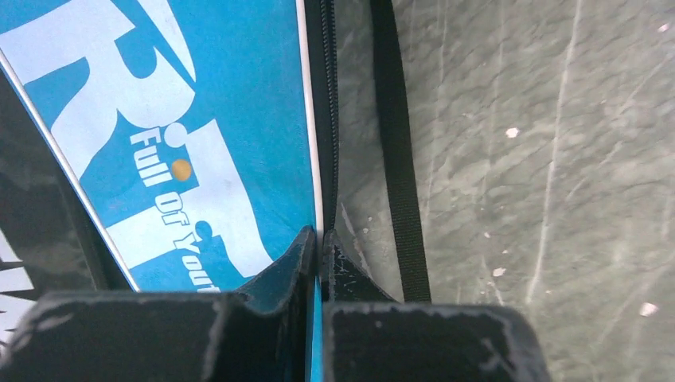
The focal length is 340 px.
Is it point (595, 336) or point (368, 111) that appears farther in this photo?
point (595, 336)

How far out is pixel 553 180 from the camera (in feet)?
0.72

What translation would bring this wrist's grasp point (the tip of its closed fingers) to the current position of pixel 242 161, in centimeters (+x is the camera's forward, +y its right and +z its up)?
(2.4, -4.2, 3.3)

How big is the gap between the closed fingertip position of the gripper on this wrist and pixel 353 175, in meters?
0.08

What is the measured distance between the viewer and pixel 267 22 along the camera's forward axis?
14.5 cm

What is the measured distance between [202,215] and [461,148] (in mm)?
162

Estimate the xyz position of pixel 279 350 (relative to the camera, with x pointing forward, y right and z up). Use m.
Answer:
(0.053, -0.009, -0.025)

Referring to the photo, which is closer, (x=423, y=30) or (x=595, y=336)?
(x=423, y=30)

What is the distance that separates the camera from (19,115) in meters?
0.21

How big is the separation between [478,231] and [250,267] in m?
0.15

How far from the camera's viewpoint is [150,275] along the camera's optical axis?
0.21m

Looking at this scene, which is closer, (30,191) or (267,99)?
(267,99)

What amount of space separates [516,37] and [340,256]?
0.591ft

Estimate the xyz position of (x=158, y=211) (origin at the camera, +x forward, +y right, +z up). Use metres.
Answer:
(0.201, -0.105, -0.011)

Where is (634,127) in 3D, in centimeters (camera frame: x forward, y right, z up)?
(20.9, 18.3, 4.0)

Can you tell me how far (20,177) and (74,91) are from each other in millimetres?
79

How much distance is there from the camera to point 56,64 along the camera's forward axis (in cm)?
18.7

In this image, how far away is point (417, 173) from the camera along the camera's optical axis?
22.3cm

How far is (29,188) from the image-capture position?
22.1 centimetres

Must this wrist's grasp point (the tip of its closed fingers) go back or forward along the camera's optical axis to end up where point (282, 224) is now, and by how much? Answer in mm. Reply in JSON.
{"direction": "forward", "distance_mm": 23}

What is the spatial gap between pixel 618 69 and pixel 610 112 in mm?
25

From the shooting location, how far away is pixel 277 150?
0.16m

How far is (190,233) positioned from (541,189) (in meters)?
0.22

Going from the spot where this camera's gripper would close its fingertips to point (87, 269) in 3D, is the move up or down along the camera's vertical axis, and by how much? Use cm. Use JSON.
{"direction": "down", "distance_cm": 3.5}

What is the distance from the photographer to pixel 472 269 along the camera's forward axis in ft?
0.78

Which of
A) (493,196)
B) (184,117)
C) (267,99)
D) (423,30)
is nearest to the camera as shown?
(267,99)

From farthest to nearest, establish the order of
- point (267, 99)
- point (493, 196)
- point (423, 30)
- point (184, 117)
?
point (493, 196)
point (423, 30)
point (184, 117)
point (267, 99)
